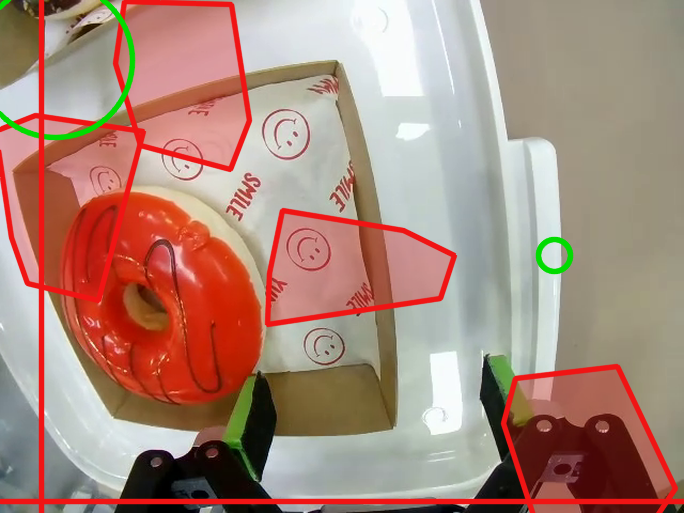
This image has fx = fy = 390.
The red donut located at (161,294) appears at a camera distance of 12.2 centimetres.
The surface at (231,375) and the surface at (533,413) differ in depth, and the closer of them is the surface at (533,413).
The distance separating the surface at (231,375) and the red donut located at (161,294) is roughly 3.9 centimetres.
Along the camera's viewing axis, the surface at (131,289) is 13.4 centimetres out.
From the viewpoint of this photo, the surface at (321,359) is 16.5 centimetres away.
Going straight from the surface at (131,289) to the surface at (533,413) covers 14.6 centimetres.
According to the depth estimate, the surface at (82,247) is 12.1 centimetres from the camera.
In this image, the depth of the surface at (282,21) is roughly 11.8 centimetres.
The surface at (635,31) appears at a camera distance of 10.7 centimetres.
